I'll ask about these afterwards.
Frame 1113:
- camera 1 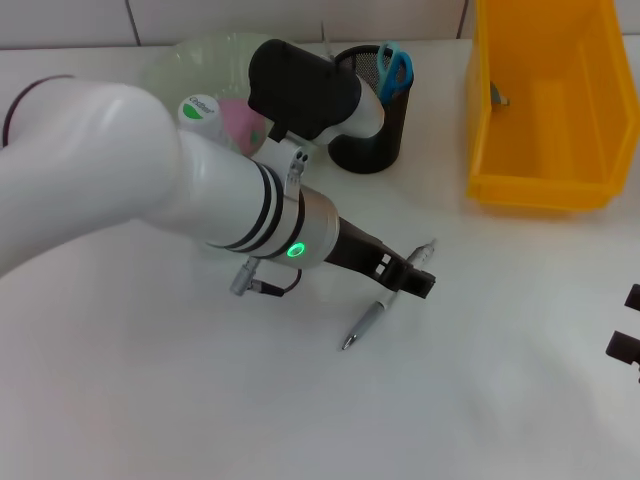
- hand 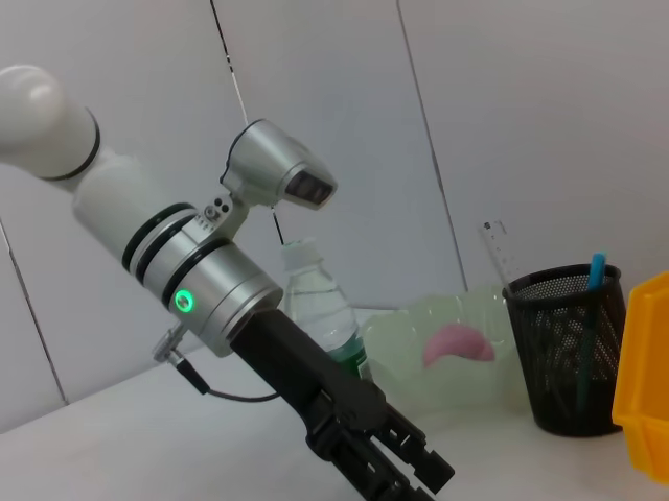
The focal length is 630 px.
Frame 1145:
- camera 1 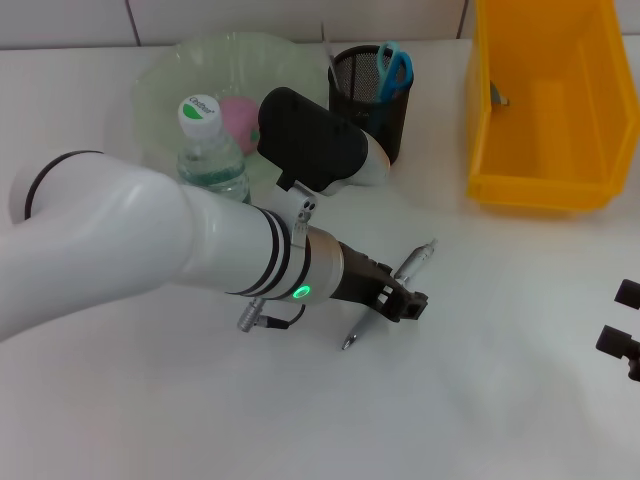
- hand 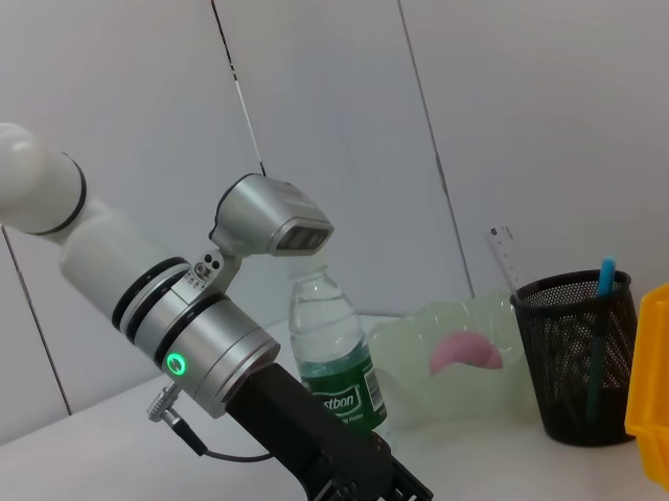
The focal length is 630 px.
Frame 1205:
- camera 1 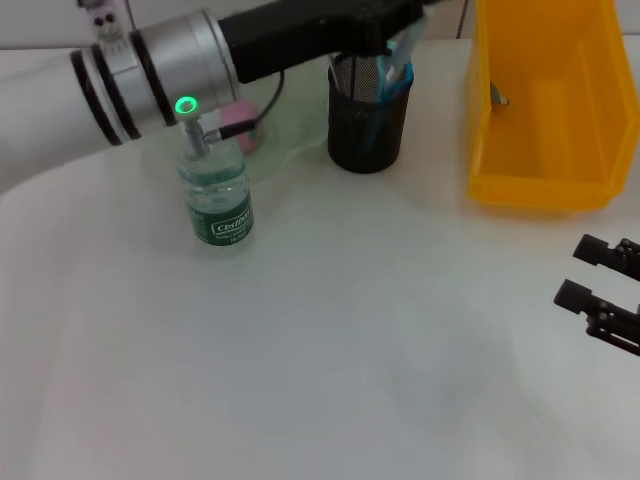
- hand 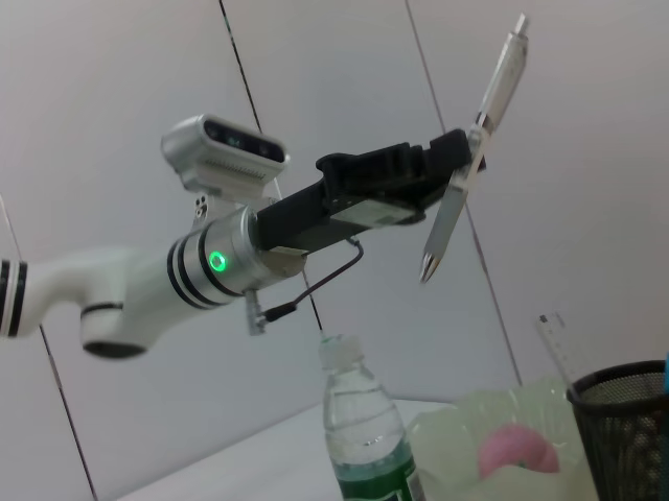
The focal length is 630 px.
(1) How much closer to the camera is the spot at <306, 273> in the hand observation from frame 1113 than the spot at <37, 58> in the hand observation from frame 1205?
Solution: 16 in.
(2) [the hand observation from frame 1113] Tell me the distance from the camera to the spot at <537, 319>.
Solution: 17 in.
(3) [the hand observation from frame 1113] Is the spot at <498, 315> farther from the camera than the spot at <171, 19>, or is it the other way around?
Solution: The spot at <171, 19>.
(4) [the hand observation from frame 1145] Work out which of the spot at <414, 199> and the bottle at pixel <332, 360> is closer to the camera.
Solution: The bottle at pixel <332, 360>.
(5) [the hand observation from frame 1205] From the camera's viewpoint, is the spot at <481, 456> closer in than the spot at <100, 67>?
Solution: Yes.
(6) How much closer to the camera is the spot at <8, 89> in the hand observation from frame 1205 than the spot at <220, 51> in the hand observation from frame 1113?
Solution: 7 in.
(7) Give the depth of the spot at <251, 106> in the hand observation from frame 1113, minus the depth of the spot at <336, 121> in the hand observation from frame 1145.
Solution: 6 in.
